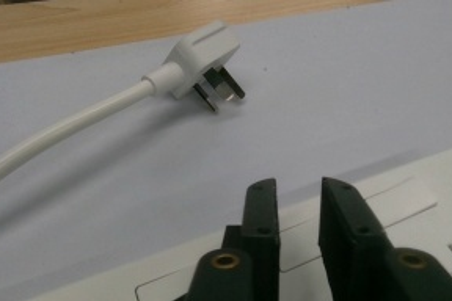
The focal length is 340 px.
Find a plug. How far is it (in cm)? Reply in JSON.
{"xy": [193, 66], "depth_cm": 16.0}
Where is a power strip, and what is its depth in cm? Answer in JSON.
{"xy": [444, 213], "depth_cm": 13.7}
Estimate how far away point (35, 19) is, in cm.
23.8
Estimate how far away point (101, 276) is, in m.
0.105
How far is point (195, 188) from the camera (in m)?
0.157
